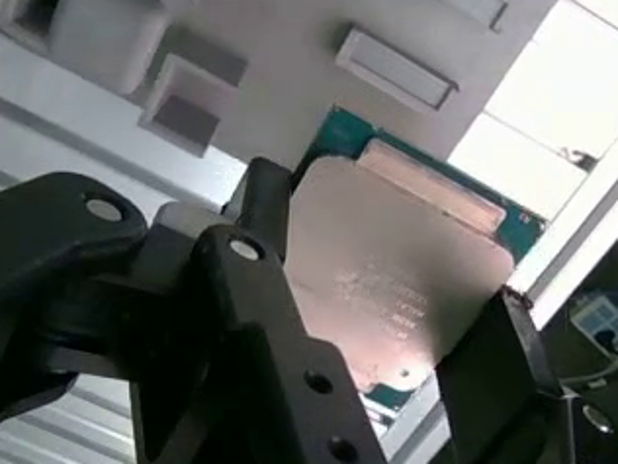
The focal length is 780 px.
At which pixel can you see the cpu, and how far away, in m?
[382,271], 0.142 m

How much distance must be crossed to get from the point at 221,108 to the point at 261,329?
1.011ft

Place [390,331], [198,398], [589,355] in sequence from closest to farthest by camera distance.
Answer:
[198,398], [390,331], [589,355]

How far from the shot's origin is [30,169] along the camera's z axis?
41.8 cm

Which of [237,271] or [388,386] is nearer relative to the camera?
[237,271]

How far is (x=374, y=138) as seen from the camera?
0.136 metres

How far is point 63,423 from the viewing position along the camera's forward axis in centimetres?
49.9

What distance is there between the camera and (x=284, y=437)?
75mm

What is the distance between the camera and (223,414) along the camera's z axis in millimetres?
87

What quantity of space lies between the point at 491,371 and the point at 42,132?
12.93 inches

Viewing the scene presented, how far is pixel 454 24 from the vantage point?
359 millimetres

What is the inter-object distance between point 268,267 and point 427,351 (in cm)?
5.5

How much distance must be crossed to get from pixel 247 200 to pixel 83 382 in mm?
389

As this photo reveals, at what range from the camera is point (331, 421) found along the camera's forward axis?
0.079 metres

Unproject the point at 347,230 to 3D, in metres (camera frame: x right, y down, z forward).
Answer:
(0.007, 0.000, 0.139)

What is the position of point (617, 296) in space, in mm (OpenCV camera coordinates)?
(543, 114, 1341)

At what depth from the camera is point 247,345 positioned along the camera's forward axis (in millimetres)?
87

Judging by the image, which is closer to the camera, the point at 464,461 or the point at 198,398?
the point at 198,398
